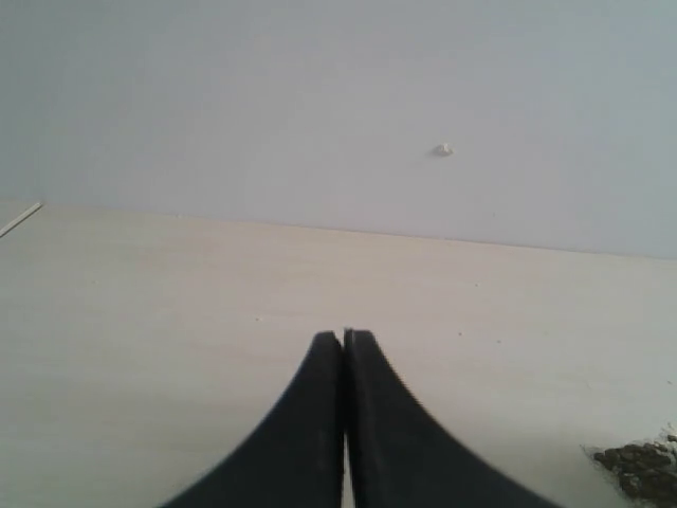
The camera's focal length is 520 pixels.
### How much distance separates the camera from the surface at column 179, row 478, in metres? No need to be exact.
0.35 m.

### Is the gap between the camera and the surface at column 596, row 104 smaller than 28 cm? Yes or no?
No.

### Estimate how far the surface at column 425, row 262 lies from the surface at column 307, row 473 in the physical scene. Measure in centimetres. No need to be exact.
62 cm.

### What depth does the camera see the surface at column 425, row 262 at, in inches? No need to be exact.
26 in.

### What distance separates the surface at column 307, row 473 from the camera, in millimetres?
65 mm.

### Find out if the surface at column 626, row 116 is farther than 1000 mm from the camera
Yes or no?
No.

